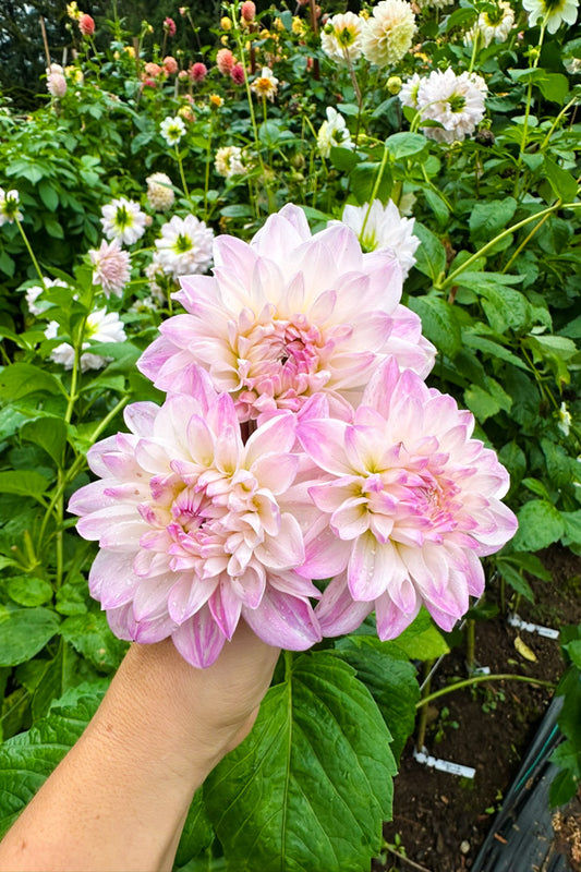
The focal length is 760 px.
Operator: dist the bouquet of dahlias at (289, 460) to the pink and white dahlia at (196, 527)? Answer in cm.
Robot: 6.5 cm
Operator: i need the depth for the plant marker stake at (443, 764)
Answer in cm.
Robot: 124.6 cm
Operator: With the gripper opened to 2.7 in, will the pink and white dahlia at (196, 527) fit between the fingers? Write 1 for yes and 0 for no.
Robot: 0
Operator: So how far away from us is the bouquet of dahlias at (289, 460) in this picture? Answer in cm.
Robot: 40.3 cm
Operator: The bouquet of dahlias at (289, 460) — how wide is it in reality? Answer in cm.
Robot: 25.0 cm
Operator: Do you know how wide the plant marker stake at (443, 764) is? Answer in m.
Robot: 0.019 m
